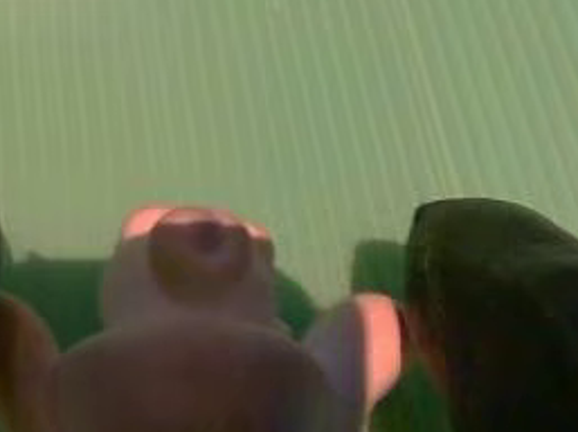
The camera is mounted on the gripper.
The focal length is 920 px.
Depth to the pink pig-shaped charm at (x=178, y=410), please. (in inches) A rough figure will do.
4 in

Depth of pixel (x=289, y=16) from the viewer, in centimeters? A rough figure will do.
13 cm

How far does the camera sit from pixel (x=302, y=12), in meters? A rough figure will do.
0.13 m

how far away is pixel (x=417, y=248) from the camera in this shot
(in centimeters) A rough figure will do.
10 cm

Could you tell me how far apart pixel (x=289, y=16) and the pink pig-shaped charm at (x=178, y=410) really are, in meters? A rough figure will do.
0.06 m

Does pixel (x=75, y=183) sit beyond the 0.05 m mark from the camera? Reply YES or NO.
YES

